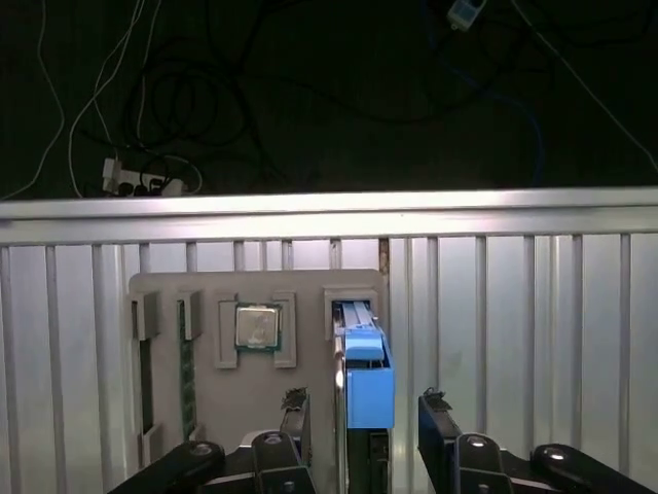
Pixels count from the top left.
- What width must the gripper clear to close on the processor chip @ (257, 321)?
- 3.3 cm.
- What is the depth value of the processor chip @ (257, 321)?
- 31.7 cm.
